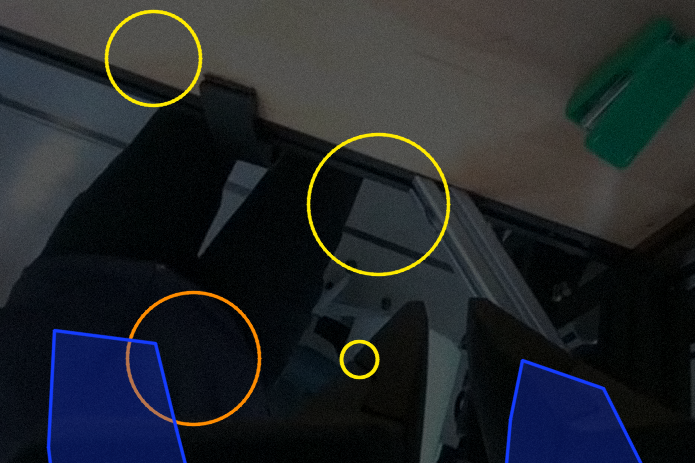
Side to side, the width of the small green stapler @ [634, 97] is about 1 inch.
